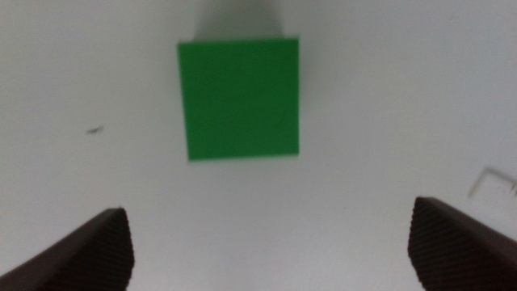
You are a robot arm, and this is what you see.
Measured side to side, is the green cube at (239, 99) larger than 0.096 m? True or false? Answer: False
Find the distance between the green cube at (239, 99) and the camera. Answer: The green cube at (239, 99) sits about 0.155 m away.
